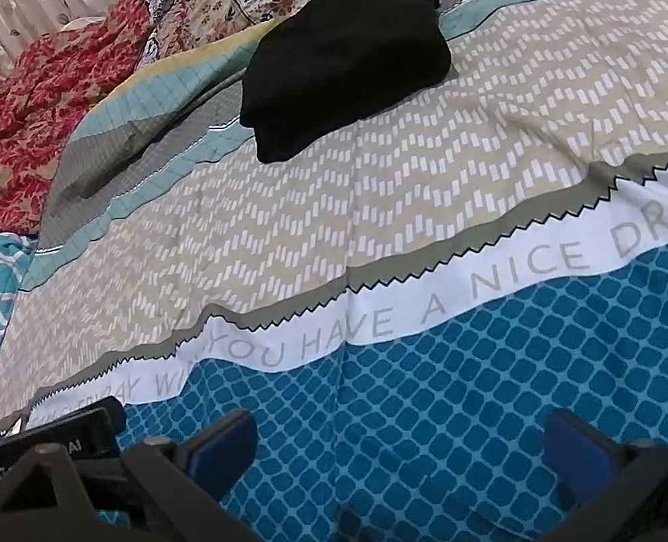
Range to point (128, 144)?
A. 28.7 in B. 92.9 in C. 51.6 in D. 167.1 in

A.

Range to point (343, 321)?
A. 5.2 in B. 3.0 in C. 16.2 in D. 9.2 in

D.

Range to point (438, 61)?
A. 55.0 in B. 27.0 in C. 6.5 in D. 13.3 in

D.

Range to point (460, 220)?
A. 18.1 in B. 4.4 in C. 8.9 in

C.

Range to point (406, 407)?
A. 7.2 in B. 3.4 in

A.

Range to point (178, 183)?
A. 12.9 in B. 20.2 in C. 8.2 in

B.

